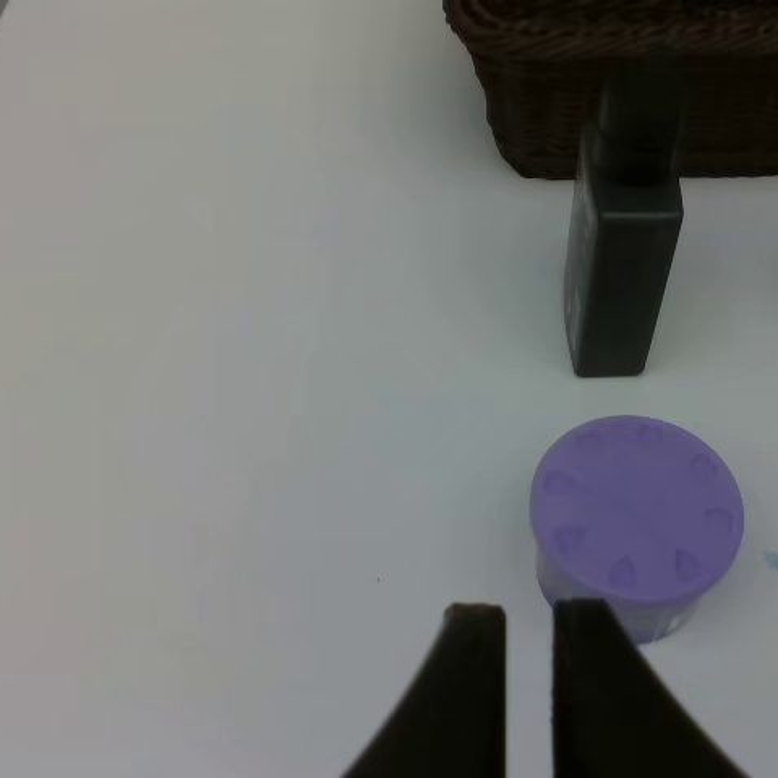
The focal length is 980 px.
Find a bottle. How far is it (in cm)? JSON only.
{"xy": [626, 222], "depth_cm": 36.9}
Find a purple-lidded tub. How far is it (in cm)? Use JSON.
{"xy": [636, 506], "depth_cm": 35.0}
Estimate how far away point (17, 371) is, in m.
0.442
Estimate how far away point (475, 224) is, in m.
0.506
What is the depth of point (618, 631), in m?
0.107
